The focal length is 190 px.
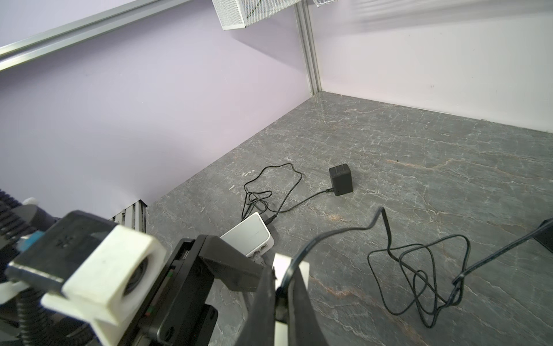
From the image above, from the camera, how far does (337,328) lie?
23.7cm

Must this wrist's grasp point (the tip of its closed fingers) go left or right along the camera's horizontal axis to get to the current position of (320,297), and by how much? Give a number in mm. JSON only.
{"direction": "right", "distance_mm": 58}

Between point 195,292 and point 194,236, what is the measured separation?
0.294 meters

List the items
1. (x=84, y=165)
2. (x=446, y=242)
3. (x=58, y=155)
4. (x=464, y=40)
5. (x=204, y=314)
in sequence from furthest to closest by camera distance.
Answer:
(x=84, y=165) > (x=58, y=155) > (x=464, y=40) > (x=446, y=242) > (x=204, y=314)

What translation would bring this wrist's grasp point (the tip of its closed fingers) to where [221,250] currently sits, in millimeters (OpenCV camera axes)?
(-48, 17, 72)

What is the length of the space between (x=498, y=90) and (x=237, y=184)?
581 mm

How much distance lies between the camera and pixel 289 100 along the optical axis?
0.759 metres

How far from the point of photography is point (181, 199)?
1.749 ft

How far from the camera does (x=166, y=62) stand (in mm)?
511

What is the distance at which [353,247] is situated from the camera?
299mm

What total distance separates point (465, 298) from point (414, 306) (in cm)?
5.6

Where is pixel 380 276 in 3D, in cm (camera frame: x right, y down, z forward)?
(13.6, 14.0, 26.1)

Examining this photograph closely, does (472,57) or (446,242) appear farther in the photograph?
(472,57)

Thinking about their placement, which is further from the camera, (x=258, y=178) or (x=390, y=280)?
(x=258, y=178)

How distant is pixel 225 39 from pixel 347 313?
0.661m

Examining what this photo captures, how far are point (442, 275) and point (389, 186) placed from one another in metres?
0.147

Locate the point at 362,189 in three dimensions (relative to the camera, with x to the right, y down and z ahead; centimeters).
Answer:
(15.8, 4.2, 37.0)

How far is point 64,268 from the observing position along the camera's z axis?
0.269 ft

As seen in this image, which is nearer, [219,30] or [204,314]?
[204,314]

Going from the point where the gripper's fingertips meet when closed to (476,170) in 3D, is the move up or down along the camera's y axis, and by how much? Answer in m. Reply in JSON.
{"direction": "up", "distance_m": 0.043}

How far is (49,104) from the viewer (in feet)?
1.403

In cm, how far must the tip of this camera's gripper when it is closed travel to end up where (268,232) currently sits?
25.4

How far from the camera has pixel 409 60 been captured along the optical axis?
0.478 meters

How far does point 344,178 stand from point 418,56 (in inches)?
13.95

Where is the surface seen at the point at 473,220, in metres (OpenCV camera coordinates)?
(0.274, 0.072, 0.274)

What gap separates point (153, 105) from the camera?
0.529 meters

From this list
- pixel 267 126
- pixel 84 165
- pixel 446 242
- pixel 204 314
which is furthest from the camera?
pixel 267 126
